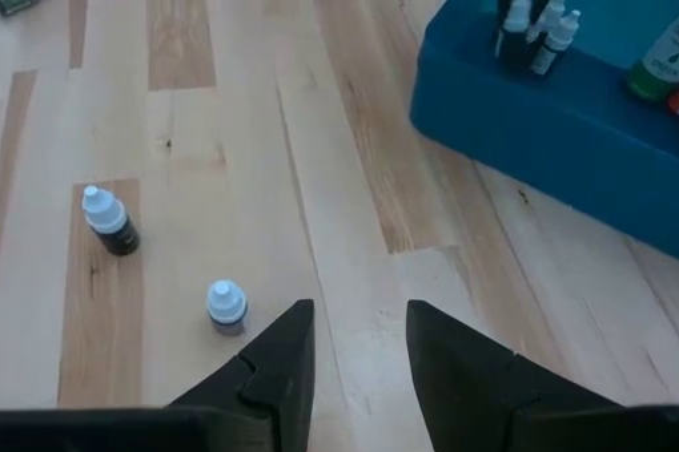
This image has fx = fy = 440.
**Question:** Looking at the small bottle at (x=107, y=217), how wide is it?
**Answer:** 1.7 cm

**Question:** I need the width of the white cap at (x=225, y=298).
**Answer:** 1.7 cm

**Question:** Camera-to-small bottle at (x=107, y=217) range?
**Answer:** 20.6 cm

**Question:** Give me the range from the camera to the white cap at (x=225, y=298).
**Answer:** 18.7 cm

